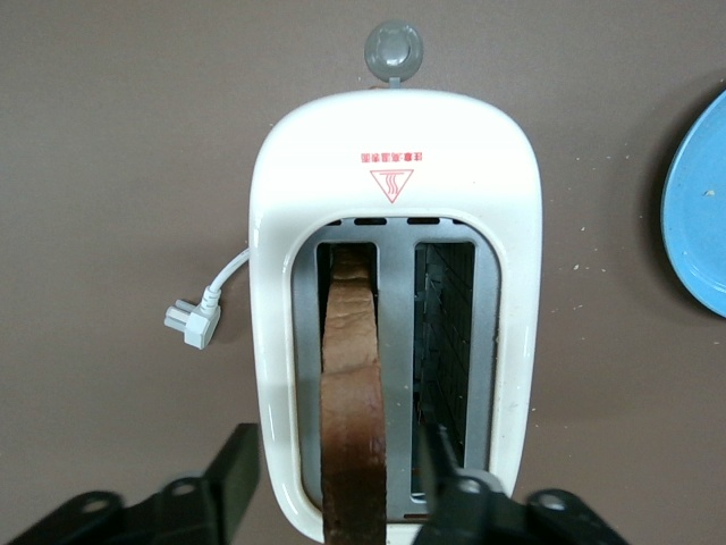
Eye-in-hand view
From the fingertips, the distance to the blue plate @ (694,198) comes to 0.326 m.
